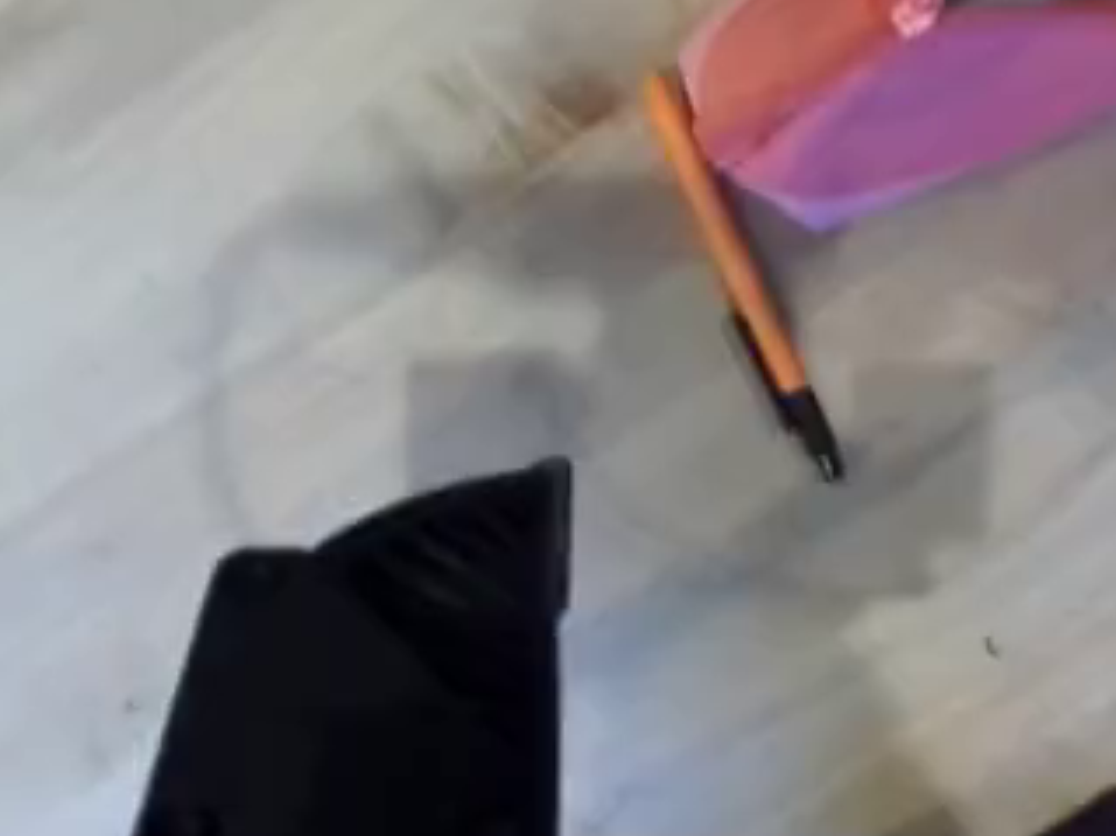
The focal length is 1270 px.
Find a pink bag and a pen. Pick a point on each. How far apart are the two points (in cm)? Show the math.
Pink bag: at (855, 113), depth ≈ 35.4 cm
Pen: at (757, 323), depth ≈ 41.6 cm
Offset in the image plane ≈ 5.7 cm
Depth offset = 41.6 - 35.4 = 6.2 cm
Straight-line distance = √(offset in the image plane² + depth offset²) = √(5.7² + 6.2²) = 8.4 cm
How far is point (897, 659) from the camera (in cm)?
43.4
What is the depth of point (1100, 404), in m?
0.429
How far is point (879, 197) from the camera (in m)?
0.406
